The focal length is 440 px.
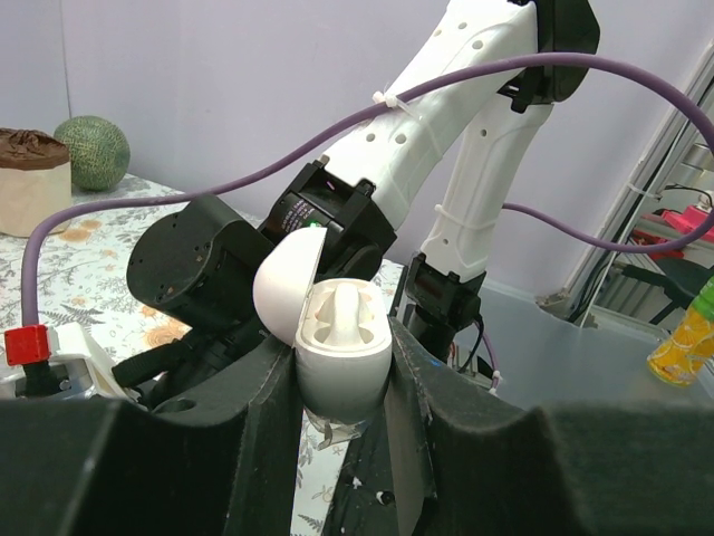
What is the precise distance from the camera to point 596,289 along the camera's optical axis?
2.440 feet

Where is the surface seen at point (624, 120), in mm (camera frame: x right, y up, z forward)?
(421, 232, 660)

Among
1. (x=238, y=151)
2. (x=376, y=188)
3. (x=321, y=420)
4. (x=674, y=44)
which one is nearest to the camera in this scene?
(x=321, y=420)

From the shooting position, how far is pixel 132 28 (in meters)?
0.769

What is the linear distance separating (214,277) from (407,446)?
6.63 inches

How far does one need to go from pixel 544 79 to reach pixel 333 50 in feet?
1.472

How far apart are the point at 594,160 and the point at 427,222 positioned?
286 mm

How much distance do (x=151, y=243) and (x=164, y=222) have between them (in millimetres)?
14

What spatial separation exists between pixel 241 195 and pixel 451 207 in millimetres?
519

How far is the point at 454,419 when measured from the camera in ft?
0.201

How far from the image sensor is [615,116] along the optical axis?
662 mm

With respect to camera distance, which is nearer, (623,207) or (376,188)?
(376,188)

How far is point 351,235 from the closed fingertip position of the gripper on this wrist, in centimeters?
14.1

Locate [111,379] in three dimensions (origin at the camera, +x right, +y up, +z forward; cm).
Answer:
(-14.3, -6.4, 26.1)

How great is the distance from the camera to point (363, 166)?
0.295m

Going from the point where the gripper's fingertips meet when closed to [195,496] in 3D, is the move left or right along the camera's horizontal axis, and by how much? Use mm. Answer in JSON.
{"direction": "left", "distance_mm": 16}

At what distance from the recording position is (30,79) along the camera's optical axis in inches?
30.35

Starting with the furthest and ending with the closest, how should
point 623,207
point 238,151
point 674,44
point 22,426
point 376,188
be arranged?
point 238,151, point 623,207, point 674,44, point 376,188, point 22,426

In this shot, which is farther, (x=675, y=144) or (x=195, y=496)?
(x=675, y=144)

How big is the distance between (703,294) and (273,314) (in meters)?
0.752

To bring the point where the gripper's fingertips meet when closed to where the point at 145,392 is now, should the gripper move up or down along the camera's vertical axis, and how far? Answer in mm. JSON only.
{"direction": "down", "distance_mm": 59}

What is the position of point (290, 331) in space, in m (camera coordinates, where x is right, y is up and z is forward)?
(-0.014, -0.014, 0.104)

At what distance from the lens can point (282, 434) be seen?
9.3 cm

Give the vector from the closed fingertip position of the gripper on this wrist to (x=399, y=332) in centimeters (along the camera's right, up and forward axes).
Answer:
(1.6, 0.1, -2.6)

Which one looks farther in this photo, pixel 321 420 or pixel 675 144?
pixel 675 144

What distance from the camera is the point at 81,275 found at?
0.559 meters

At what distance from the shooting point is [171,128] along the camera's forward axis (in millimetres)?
837
